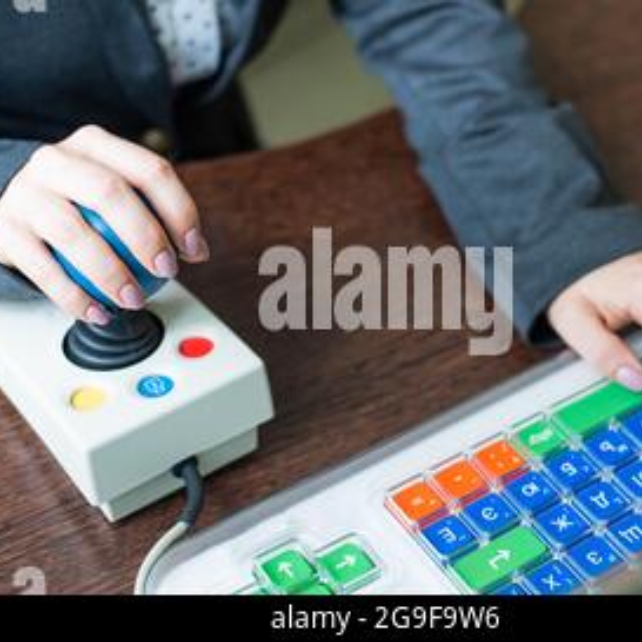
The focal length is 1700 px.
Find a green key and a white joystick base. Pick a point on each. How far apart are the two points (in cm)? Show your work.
Green key: pixel (502, 558), depth ≈ 77.6 cm
White joystick base: pixel (125, 400), depth ≈ 79.5 cm
Difference in the image plane ≈ 18.8 cm
Depth difference = 79.5 - 77.6 = 1.9 cm
Distance = sqrt(difference in the image plane^2 + depth difference^2) = sqrt(18.8^2 + 1.9^2) = 18.9 cm
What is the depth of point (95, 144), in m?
0.809
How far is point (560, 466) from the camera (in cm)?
81.9
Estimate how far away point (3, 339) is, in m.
0.841
